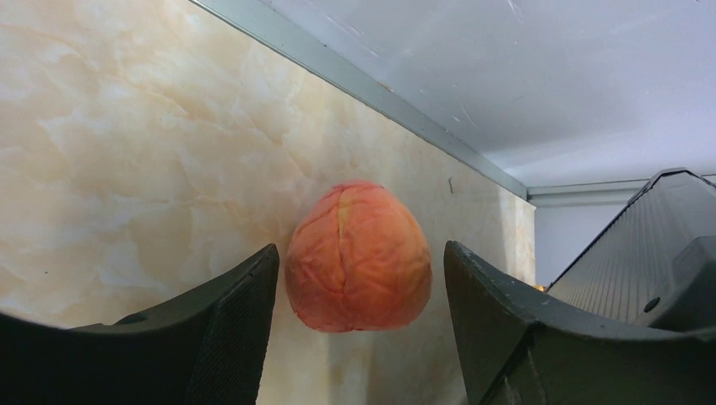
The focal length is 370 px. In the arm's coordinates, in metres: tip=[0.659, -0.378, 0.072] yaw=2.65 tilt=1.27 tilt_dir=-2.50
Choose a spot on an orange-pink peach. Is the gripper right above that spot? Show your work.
Orange-pink peach: pixel (358, 257)
Where the gripper would land: (364, 249)
Gap right in the picture: about -0.021 m
Gap up in the picture: about -0.003 m
Picture right, in the arm's axes = (cos(yaw), sin(yaw)) = (cos(2.65), sin(2.65)) = (-0.882, 0.472)
Picture up, in the arm's axes = (-sin(yaw), cos(yaw)) = (-0.472, -0.882)
Move = gap right * picture right + gap up * picture up = -0.021 * (-0.882, 0.472) + (-0.003) * (-0.472, -0.882) = (0.020, -0.007) m
Target = tip + move = (0.659, -0.378) + (0.020, -0.007) = (0.679, -0.385) m
Distance to move = sqrt(0.020^2 + (-0.007)^2) = 0.021 m
Lined up (within 0.02 m)? 0.021 >= 0.02, so no
